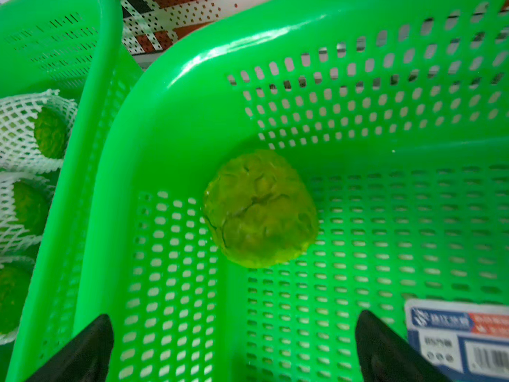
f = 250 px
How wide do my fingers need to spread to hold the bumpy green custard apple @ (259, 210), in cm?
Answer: 5.7 cm
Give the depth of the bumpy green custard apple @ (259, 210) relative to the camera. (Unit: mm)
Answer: 122 mm
